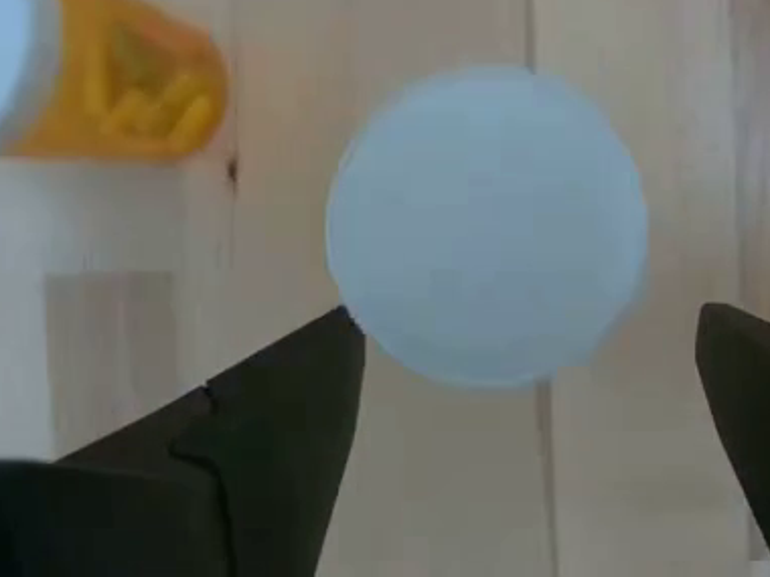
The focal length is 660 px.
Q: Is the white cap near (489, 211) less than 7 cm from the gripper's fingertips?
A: yep
